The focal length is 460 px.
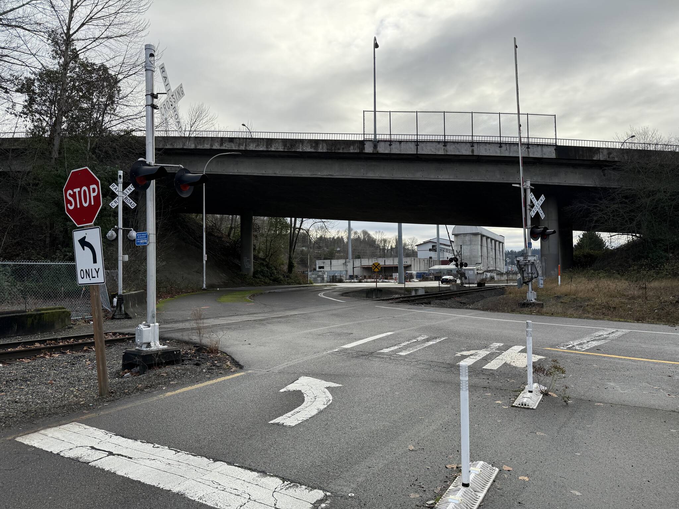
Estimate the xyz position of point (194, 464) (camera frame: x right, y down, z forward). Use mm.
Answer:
(-1340, 1933, 4262)

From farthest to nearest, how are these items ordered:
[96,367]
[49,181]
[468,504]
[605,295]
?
[49,181], [605,295], [96,367], [468,504]

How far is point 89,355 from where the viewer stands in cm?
998

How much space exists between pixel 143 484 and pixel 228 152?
2716 centimetres

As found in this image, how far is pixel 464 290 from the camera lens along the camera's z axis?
129 feet

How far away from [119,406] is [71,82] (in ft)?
85.2

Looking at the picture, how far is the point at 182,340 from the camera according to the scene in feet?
38.7

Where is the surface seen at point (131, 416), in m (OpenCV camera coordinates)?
(-2.56, 2.00, 5.69)

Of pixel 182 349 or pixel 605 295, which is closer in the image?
pixel 182 349

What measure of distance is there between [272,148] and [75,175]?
23341 mm

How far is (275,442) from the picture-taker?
4.81m

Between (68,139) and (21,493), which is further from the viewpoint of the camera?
(68,139)

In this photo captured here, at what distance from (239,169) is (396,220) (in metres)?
23.7

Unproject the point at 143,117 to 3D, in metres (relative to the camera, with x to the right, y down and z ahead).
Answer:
(-11.13, -7.80, 26.23)

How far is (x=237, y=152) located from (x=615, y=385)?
25550 millimetres

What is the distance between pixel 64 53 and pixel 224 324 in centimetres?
2001

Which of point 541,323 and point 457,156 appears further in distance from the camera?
point 457,156

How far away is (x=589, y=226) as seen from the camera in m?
33.6

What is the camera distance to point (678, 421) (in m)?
5.49

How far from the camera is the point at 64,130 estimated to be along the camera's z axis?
26.8 metres

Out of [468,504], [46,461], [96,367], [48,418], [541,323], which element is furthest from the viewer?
[541,323]

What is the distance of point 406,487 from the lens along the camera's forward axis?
12.5 feet

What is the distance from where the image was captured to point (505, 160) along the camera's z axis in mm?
29453
